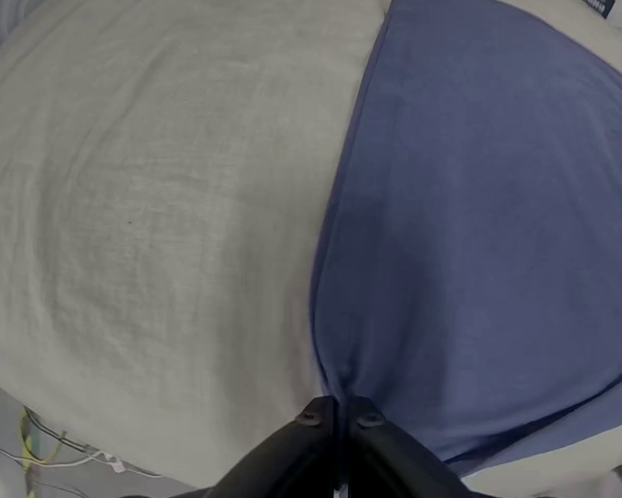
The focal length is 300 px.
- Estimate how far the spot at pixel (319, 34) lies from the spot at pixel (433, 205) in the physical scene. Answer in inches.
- ~6.4 in.
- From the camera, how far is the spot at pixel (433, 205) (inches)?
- ~5.4 in.
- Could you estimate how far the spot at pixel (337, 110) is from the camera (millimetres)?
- ~157 mm.
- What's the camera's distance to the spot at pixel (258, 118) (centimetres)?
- ~15.5 cm.
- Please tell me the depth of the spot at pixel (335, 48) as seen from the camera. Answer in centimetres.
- ~18.1 cm.
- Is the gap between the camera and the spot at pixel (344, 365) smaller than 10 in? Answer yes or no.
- Yes.
